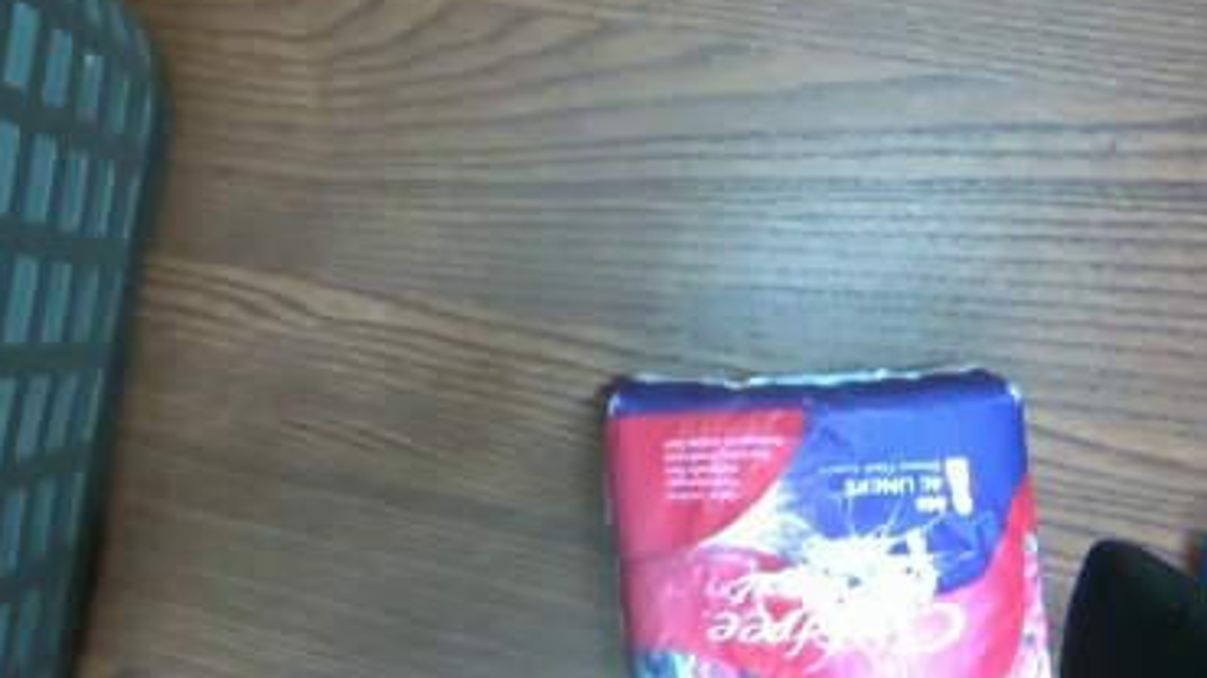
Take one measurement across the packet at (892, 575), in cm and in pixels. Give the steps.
True span ~ 13.0 cm
Edges: (624, 583), (1038, 572)
Apparent span = sqrt((1038 - 624)**2 + (583 - 572)**2) = 414 px
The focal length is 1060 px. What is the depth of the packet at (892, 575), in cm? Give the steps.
Depth = focal length * true span / apparent span = 1060 * 13.0 / 414 = 33.3 cm
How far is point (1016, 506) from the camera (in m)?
0.334
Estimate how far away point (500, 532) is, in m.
0.406
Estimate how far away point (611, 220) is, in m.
0.415
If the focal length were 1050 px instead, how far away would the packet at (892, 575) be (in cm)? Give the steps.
Depth = focal length * true span / apparent span = 1050 * 13.0 / 414 = 33.0 cm
